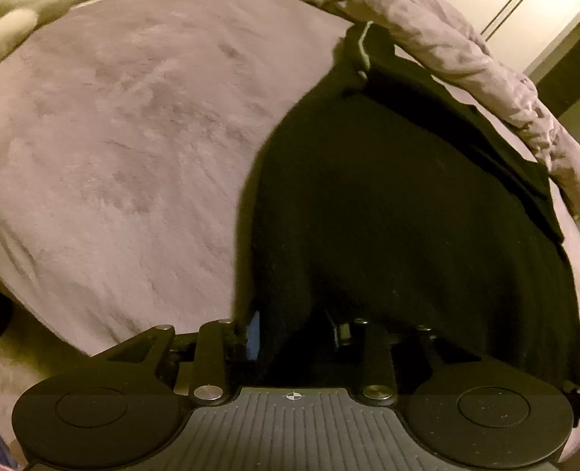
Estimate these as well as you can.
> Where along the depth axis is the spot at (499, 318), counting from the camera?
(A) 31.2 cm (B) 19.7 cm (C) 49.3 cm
(B)
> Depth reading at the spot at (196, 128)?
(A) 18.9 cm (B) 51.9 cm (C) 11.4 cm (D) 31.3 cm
(A)
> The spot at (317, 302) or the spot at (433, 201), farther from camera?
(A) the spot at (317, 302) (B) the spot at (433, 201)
(B)
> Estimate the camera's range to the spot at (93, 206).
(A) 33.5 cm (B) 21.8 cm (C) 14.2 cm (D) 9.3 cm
(C)
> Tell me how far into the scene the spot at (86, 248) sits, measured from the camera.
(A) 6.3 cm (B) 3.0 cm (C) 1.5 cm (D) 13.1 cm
(D)
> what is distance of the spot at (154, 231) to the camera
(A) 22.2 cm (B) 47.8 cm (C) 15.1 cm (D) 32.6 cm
(C)
